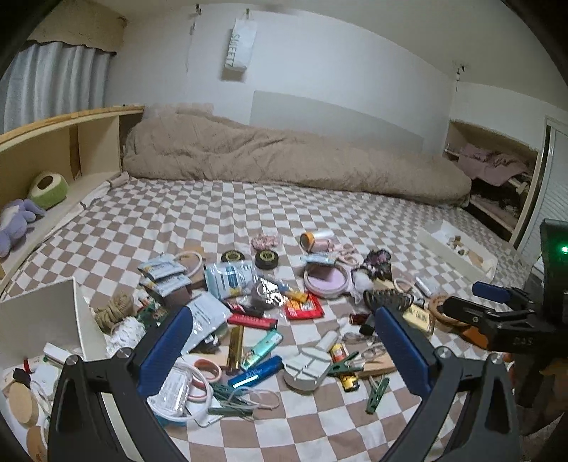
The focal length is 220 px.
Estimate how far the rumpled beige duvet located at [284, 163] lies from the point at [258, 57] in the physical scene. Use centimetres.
63.4cm
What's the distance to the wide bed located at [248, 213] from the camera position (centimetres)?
63.1cm
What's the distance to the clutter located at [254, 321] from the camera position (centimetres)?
32.1cm
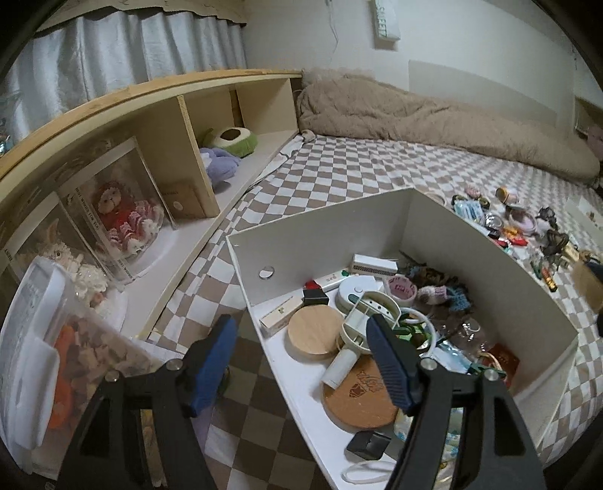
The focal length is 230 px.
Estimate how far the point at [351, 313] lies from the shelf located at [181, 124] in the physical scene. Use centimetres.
37.8cm
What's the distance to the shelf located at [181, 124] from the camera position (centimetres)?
30.0cm
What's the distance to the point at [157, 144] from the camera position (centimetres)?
31.9cm
